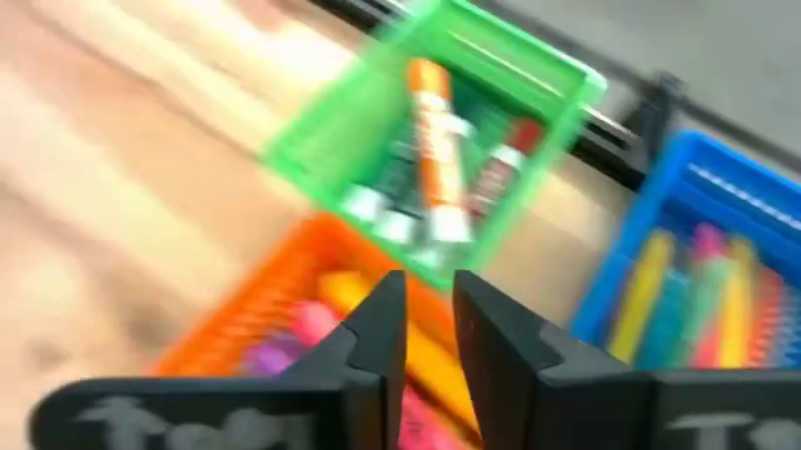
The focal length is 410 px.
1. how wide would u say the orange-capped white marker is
0.021 m.
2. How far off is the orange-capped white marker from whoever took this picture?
0.238 m.
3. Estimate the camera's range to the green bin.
0.242 m.
